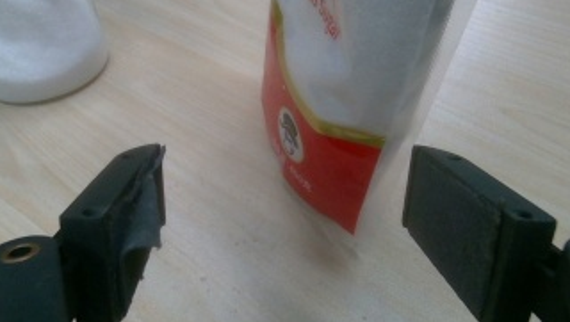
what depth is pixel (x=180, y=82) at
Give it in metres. 0.224 metres
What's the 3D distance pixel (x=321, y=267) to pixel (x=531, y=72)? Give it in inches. 7.5 inches
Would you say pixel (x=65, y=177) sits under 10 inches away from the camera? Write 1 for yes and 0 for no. 1
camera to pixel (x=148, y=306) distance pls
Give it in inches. 5.5 inches
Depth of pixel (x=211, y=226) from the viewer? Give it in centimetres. 16.4 centimetres
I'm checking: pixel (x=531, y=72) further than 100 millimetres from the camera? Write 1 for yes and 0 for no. 1
